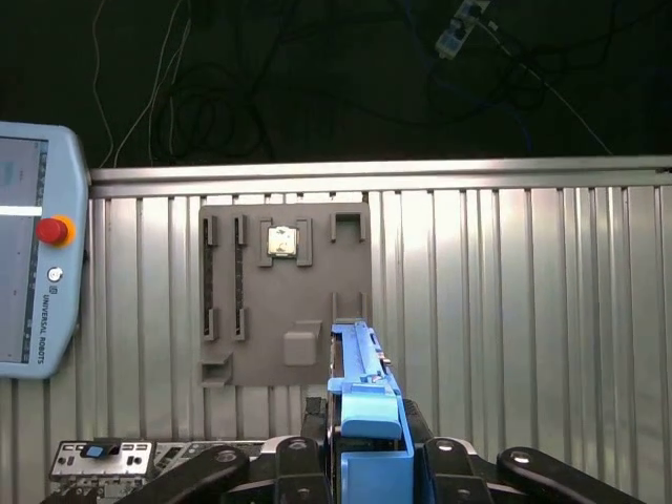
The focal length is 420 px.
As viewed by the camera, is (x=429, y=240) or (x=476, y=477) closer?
(x=476, y=477)

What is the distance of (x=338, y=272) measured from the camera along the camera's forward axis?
496 mm

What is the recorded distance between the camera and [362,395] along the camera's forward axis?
0.443 feet

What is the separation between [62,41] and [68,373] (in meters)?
1.336

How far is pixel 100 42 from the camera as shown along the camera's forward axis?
1350 mm

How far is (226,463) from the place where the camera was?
0.101m

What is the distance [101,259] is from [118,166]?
38.57 inches

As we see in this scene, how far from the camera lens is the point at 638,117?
4.411 feet

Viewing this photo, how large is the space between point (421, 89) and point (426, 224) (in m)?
0.988

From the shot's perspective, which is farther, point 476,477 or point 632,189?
point 632,189

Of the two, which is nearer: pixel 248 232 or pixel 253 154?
pixel 248 232

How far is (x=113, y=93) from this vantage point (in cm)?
134.5

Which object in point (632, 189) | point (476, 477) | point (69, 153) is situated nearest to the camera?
point (476, 477)

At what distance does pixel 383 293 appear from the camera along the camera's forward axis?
0.502 m

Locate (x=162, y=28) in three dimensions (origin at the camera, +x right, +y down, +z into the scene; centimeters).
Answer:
(-56.9, -74.8, 134.4)

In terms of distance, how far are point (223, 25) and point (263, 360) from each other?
124.9cm

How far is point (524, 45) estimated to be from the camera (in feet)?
4.392

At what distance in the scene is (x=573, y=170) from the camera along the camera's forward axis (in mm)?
503

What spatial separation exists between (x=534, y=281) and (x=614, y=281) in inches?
3.89

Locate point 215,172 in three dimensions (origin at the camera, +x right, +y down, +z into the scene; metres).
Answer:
(-0.147, -0.104, 0.506)

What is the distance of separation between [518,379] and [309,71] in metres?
1.162

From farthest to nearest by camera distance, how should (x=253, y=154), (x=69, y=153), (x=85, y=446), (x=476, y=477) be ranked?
(x=253, y=154)
(x=69, y=153)
(x=85, y=446)
(x=476, y=477)

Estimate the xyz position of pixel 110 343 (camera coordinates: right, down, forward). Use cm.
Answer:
(-27.5, 10.5, 50.3)
